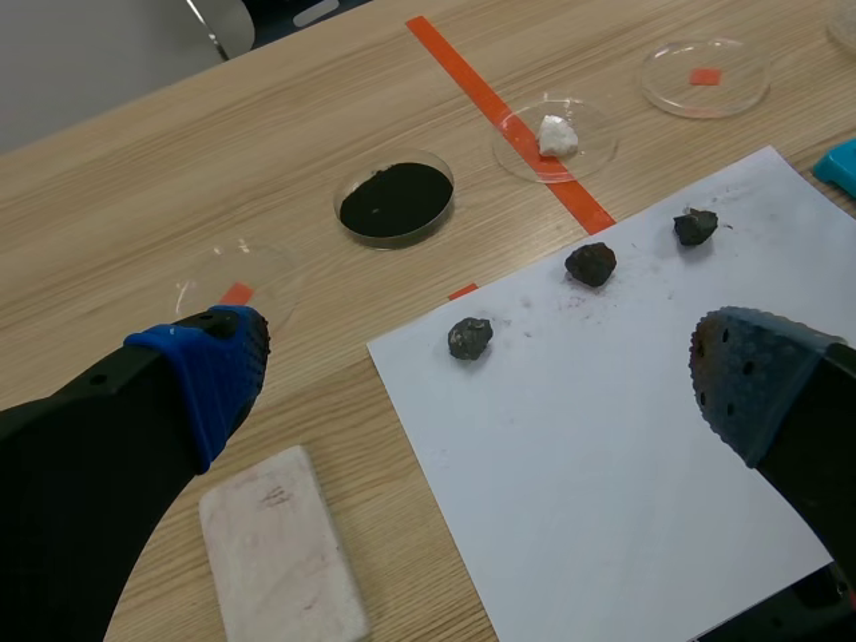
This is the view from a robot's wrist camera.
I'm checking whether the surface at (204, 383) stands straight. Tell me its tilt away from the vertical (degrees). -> 1 degree
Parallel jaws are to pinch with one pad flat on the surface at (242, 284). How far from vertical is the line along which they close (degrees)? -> 0 degrees
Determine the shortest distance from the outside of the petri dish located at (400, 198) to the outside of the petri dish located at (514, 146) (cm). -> 4 centimetres
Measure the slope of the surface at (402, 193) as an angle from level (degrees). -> 2 degrees
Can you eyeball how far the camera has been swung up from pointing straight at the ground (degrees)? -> 34 degrees
